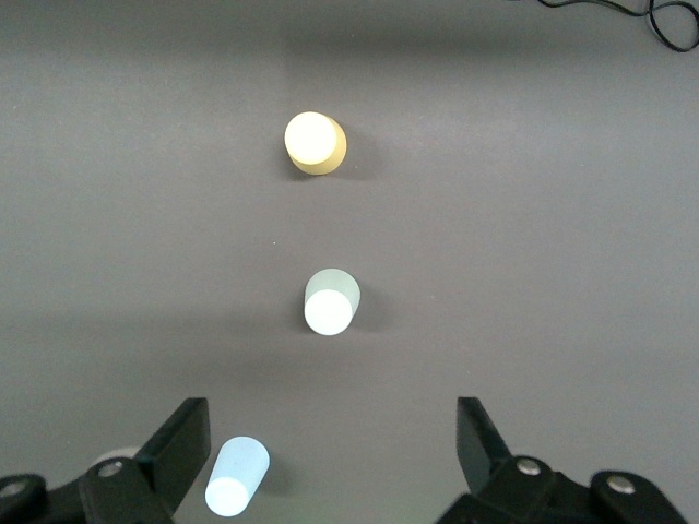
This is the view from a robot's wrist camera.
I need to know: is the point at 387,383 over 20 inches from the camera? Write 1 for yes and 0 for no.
1
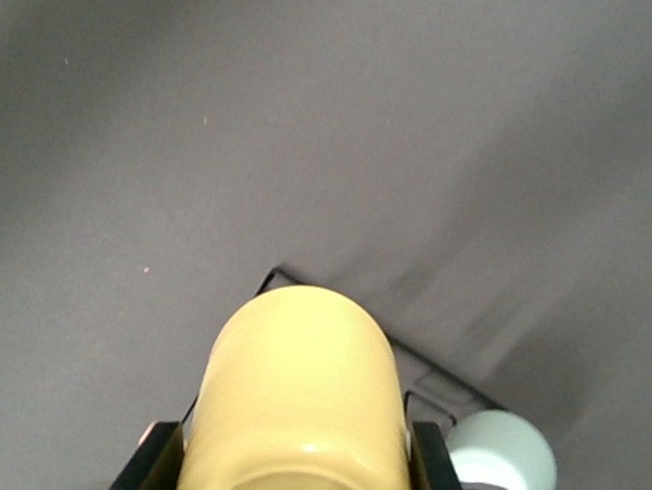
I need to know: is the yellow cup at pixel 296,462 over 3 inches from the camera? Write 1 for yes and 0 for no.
1
